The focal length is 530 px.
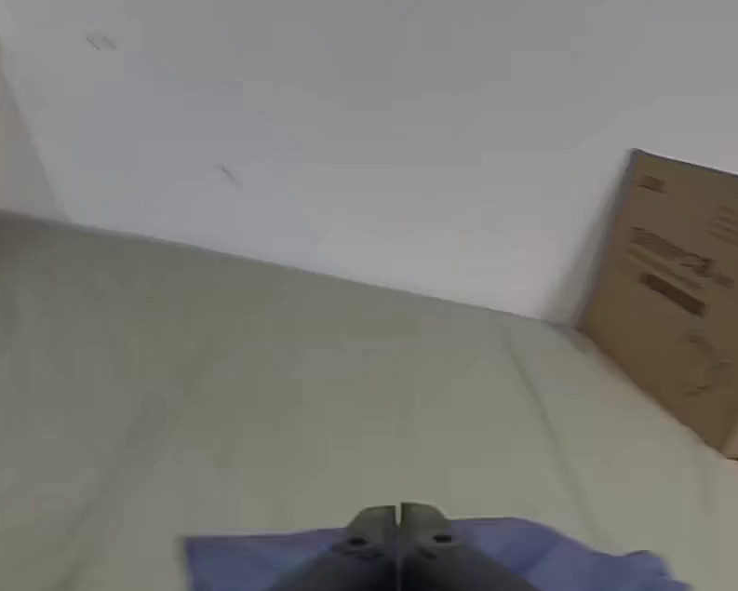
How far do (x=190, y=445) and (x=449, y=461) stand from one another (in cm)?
28.8

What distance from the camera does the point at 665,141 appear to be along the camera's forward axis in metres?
1.147

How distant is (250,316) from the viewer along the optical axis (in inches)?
33.12

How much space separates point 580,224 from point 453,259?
1.070ft

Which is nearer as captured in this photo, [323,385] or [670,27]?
[323,385]

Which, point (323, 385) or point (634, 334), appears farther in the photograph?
point (634, 334)

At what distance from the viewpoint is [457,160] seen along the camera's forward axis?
1106 millimetres

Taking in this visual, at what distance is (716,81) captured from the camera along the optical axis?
1102 mm

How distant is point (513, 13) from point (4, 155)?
1.146 meters

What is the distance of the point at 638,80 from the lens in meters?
1.085

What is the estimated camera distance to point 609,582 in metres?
0.417

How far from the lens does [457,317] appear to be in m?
1.101

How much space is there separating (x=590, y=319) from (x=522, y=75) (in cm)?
63.4

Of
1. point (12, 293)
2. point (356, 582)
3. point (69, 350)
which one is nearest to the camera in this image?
point (356, 582)

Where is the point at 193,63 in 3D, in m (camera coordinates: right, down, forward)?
(-0.356, -0.463, 0.964)

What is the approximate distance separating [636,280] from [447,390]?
0.673m

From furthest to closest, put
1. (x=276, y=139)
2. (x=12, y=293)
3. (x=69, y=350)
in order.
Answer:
(x=276, y=139) > (x=12, y=293) > (x=69, y=350)

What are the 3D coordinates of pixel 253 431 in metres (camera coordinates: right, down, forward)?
(-0.125, 0.146, 0.552)

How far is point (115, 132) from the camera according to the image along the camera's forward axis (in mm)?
987

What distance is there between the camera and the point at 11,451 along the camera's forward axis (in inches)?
15.95

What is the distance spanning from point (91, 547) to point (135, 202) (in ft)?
2.782

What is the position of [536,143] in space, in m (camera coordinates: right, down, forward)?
(0.372, -0.340, 1.112)
